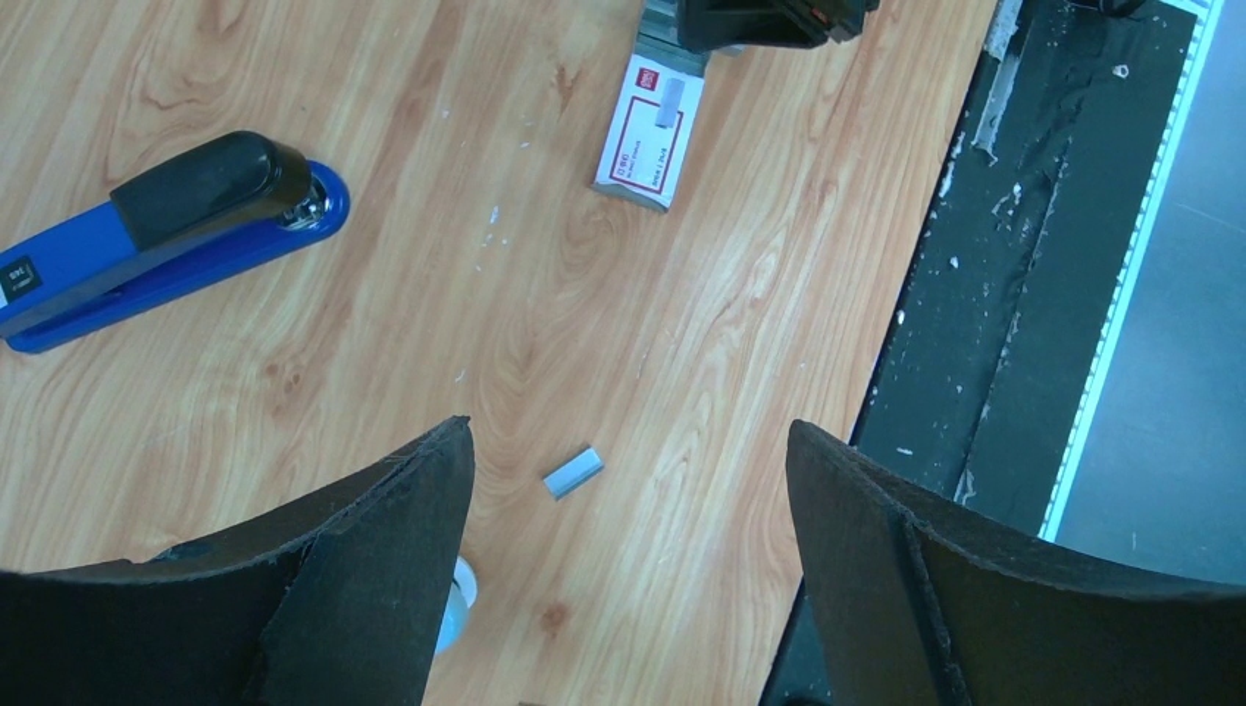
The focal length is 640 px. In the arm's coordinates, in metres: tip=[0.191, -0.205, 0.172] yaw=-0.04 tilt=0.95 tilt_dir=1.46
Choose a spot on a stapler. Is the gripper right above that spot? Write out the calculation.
Stapler: pixel (240, 202)
Where the gripper would land: (592, 411)
Error right in the image ≈ -0.137 m
Error up in the image ≈ 0.079 m
Image right, in the arm's axes = (cos(yaw), sin(yaw)) = (cos(-0.04), sin(-0.04)) = (0.999, -0.040)
Image up, in the arm's axes = (-sin(yaw), cos(yaw)) = (0.040, 0.999)
Move = error right × image right + error up × image up = -0.137 × (0.999, -0.040) + 0.079 × (0.040, 0.999) = (-0.134, 0.084) m
New position = tip + move = (0.191, -0.205) + (-0.134, 0.084) = (0.057, -0.121) m
Length of the move = √((-0.134)² + 0.084²) = 0.158 m
Lined up (within 0.02 m)? 0.158 ≥ 0.02, so no
